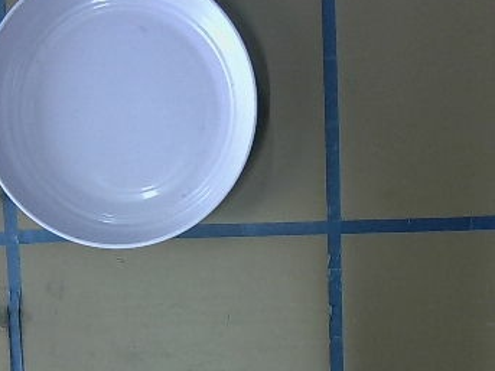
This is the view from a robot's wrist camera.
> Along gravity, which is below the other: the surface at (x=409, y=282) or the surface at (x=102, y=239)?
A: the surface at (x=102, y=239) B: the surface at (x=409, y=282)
B
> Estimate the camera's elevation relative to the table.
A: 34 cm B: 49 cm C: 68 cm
B
